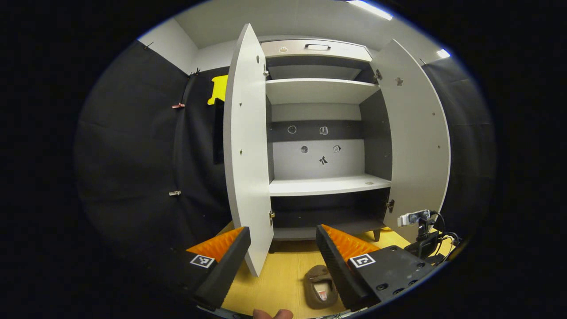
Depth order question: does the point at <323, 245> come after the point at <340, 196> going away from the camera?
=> No
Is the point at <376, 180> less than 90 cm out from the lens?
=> Yes
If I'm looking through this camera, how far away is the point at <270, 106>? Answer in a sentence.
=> From the viewpoint of this photo, the point at <270, 106> is 66.3 cm away.
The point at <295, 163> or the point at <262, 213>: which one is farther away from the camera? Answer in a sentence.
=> In this photo, of the point at <295, 163> and the point at <262, 213>, the more distant one is the point at <295, 163>.
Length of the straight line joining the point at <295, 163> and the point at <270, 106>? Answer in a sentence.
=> A string stretched from the point at <295, 163> to the point at <270, 106> would measure 35.1 cm.
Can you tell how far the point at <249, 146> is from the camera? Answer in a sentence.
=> From the lens, the point at <249, 146> is about 29.1 cm away.
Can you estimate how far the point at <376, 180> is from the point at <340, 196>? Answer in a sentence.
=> The point at <340, 196> and the point at <376, 180> sit about 25.9 cm from each other.
